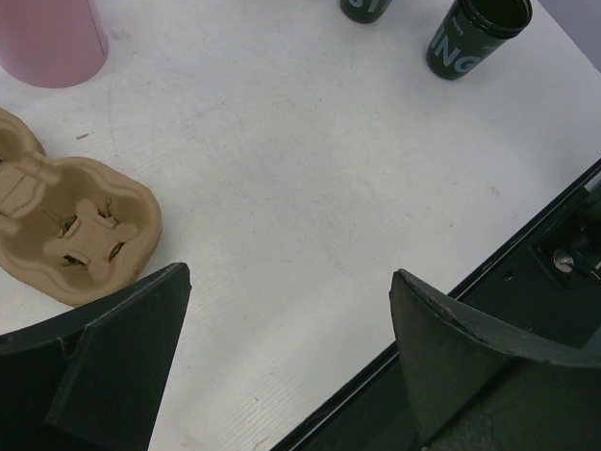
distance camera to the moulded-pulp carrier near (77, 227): 322 mm.
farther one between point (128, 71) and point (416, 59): Point (416, 59).
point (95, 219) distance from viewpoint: 327 mm.
